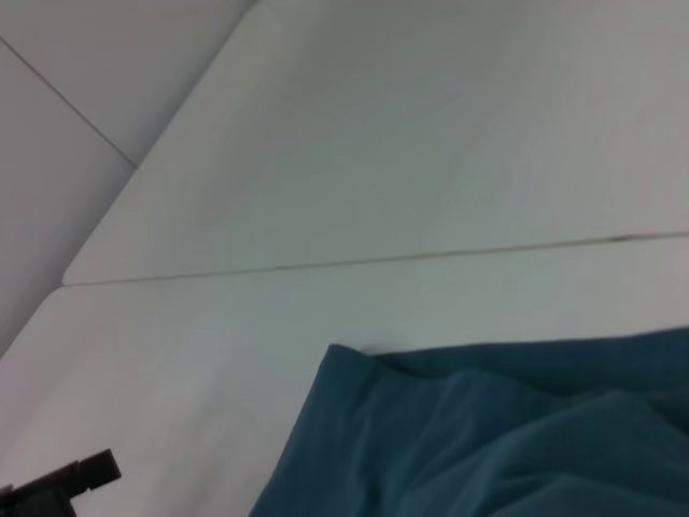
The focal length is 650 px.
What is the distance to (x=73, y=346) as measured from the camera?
69.6cm

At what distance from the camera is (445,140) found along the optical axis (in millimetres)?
539

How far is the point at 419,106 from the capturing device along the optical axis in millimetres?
597

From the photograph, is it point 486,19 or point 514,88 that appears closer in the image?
point 514,88

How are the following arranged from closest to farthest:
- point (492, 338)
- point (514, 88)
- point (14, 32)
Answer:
point (492, 338)
point (514, 88)
point (14, 32)

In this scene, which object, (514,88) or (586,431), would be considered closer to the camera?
(586,431)

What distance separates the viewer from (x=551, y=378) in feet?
1.113

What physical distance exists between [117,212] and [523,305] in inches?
25.38

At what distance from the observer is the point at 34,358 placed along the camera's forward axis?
0.733 metres

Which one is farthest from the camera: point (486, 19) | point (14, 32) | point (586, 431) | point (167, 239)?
point (14, 32)

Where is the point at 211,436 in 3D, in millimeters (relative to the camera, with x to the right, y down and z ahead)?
(-100, 126, 470)

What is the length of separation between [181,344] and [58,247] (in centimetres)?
40.3

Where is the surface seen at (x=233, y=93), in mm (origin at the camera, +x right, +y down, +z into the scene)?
(-162, -232, 902)

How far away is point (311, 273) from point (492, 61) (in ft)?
0.804

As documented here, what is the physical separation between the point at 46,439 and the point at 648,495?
534 millimetres

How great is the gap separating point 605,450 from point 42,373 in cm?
61.1

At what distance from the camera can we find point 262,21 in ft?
3.393

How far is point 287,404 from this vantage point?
446mm

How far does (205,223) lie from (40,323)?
258mm

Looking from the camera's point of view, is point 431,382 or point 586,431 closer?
point 586,431

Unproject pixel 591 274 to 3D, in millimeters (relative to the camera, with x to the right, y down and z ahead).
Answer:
(136, 7, 371)

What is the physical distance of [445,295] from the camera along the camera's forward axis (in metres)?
0.426

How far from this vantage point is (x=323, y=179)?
0.613 m
